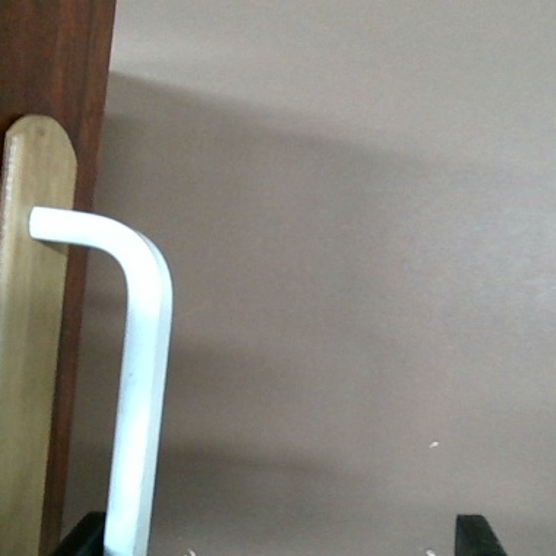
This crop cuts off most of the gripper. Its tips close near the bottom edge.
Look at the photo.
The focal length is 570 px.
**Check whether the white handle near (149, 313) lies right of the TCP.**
no

